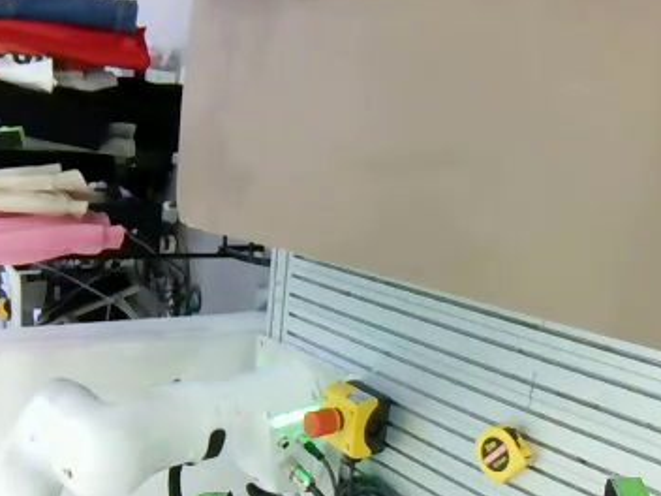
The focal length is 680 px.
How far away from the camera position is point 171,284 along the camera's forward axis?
10.824 ft

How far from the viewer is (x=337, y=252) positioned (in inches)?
28.41

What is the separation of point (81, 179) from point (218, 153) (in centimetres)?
101.1

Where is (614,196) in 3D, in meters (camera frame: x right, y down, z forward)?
(0.203, -0.040, 0.461)

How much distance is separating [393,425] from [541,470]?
0.237 meters

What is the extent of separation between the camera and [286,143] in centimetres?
80.0

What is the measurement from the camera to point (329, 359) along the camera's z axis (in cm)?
96.9

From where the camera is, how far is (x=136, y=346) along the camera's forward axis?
1.944 metres

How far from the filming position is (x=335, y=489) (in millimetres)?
909

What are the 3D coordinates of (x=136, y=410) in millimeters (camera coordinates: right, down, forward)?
(-247, 198, 818)

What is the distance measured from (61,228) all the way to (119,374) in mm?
457

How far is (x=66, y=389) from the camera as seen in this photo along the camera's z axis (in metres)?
0.797

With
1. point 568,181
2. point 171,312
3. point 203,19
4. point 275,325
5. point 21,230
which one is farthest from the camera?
point 171,312

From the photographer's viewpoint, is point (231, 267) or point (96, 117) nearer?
point (96, 117)

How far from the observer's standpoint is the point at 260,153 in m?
0.845

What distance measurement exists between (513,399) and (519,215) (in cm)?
26.1

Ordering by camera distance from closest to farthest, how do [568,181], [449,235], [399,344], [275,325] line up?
[568,181], [449,235], [399,344], [275,325]

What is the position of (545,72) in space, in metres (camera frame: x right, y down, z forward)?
(0.166, -0.140, 0.508)

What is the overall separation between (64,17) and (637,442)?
5.472 ft

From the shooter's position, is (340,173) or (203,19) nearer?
(340,173)

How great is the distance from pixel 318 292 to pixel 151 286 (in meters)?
2.714

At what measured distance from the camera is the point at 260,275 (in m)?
2.641

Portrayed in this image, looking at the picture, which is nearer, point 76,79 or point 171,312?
point 76,79
